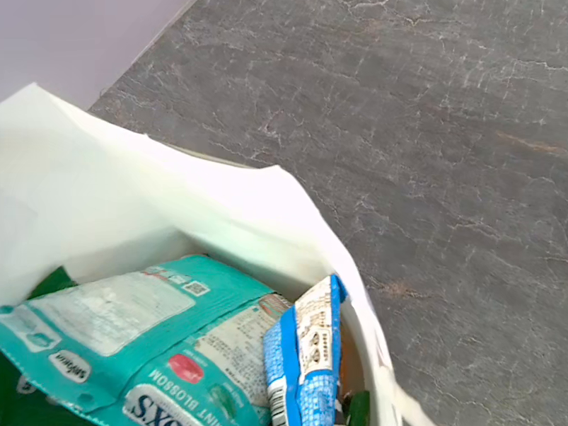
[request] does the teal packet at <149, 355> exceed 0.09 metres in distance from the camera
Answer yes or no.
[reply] Yes.
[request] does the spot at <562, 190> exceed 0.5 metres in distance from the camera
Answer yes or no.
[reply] No.
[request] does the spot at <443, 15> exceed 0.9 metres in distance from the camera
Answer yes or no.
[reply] No.
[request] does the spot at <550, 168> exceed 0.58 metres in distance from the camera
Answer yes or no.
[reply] No.
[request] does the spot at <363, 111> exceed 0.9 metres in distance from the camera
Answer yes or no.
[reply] No.
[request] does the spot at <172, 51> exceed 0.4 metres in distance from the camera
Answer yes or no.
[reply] Yes.
